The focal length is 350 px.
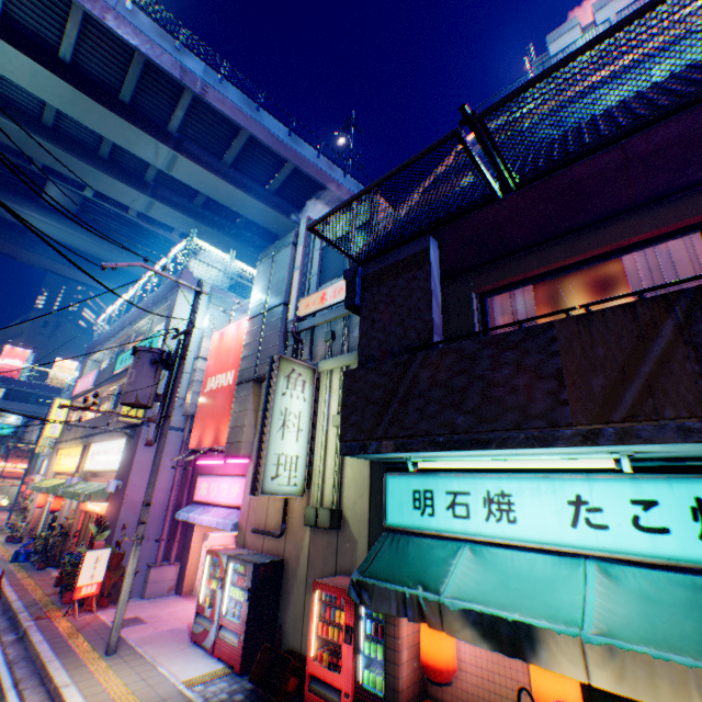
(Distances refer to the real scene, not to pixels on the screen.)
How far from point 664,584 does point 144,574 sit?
1484 cm

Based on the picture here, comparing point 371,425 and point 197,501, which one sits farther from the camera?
point 197,501

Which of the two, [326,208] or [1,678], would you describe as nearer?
[1,678]

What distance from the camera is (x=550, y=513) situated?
386 cm

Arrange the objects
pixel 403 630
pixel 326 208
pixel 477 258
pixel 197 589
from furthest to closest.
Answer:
pixel 326 208 → pixel 197 589 → pixel 477 258 → pixel 403 630

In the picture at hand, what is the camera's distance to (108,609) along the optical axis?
10766 millimetres

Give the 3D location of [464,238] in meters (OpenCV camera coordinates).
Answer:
(1.68, -1.67, 5.20)

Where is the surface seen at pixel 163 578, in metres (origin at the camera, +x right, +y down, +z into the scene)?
(-6.61, 8.04, 12.41)

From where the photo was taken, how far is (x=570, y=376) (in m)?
3.23

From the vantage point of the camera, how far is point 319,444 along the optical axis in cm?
930

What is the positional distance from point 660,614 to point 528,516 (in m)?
1.25

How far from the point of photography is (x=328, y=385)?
966 cm

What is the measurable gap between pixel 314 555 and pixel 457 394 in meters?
6.48

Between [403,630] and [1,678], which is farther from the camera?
[1,678]

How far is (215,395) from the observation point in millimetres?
13633

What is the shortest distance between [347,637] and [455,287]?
20.6 feet

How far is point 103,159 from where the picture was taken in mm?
24297

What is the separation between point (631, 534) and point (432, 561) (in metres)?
2.14

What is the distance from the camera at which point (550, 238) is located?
5.11 metres

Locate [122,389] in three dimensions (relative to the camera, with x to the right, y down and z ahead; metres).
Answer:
(-12.47, 2.12, 19.14)

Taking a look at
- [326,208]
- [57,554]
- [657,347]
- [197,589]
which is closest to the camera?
[657,347]

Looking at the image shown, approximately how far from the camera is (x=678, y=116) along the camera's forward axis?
344 centimetres

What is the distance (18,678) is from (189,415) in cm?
823
